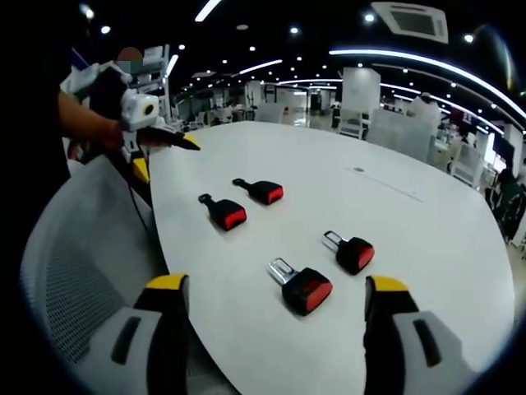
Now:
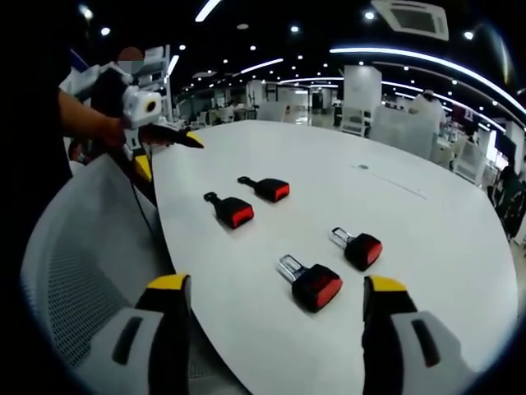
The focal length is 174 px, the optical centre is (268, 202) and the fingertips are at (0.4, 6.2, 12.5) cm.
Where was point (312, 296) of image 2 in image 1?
[302, 299]
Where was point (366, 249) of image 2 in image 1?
[357, 253]
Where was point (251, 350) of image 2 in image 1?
[241, 352]
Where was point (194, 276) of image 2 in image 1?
[192, 277]
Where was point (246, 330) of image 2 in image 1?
[237, 332]
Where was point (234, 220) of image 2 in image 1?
[227, 223]
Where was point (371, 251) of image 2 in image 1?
[362, 255]
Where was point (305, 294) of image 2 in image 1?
[295, 297]
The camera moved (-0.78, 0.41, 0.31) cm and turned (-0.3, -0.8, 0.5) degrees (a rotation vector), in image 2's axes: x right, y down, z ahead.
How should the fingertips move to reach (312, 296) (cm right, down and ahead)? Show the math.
Same point in image 1: (302, 299)
Lens distortion: too large to triangulate
Estimated depth ≈ 16.6 cm
Right of the camera ≈ 4.8 cm
Down from the camera ≈ 10.3 cm
Offset = (right, down, depth) − fingertips = (4.8, 10.3, 16.6) − (0.4, 6.2, 12.5) = (4.4, 4.1, 4.1) cm
Is that point where the fingertips would close? no
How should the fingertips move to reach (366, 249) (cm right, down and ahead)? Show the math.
Same point in image 1: (357, 253)
Lens distortion: too large to triangulate
Estimated depth ≈ 20.7 cm
Right of the camera ≈ 13.4 cm
Down from the camera ≈ 6.5 cm
Offset = (right, down, depth) − fingertips = (13.4, 6.5, 20.7) − (0.4, 6.2, 12.5) = (13.0, 0.3, 8.2) cm
Is that point where the fingertips would close? no
